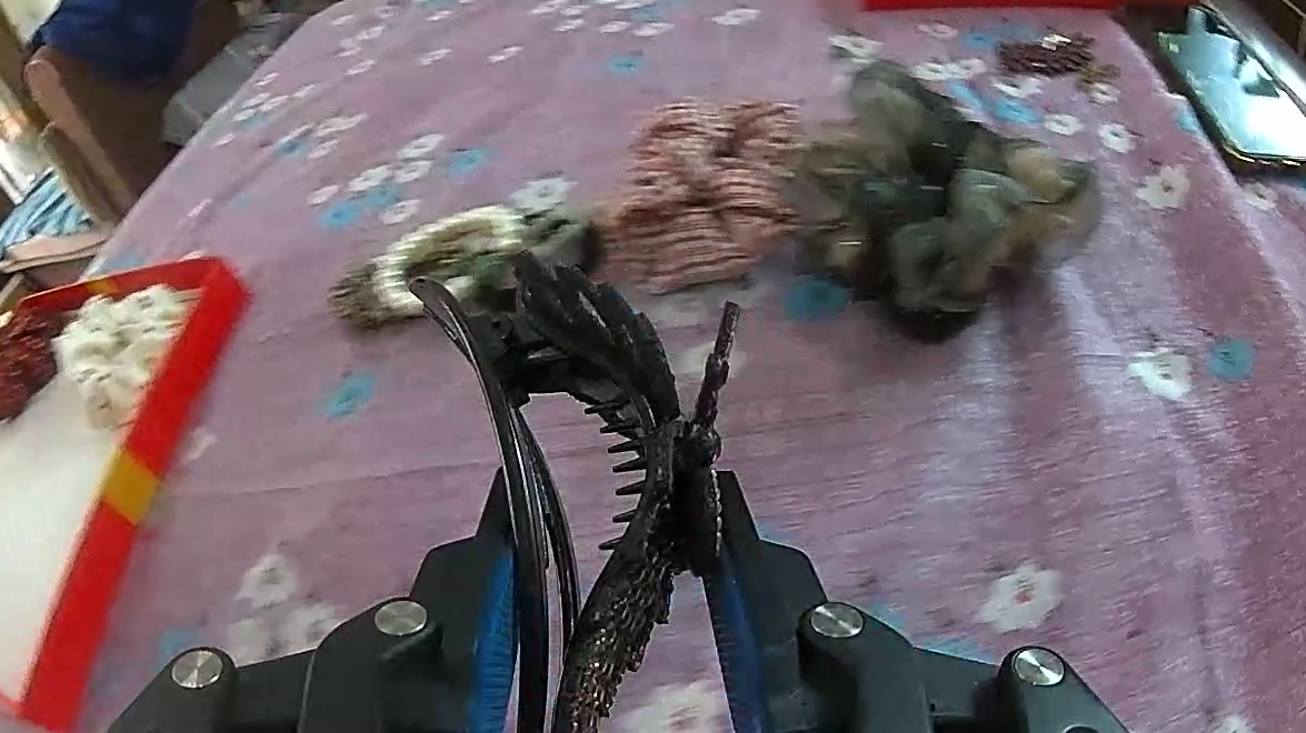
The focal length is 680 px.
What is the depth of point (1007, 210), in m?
0.169
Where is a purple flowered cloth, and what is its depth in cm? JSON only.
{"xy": [1122, 544], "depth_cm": 14.0}
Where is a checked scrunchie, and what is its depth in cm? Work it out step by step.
Pixel: (710, 200)
Endpoints: (617, 197), (786, 197)
Size in pixels = 786 - 617 = 169 px
Real size ≈ 6.1 cm
Depth = focal length * real size / size in pixels = 680 * 6.1 / 169 = 24.5 cm
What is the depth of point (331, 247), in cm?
34.6
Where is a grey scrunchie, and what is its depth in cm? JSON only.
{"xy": [944, 212], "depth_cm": 18.5}
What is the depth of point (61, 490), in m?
0.271
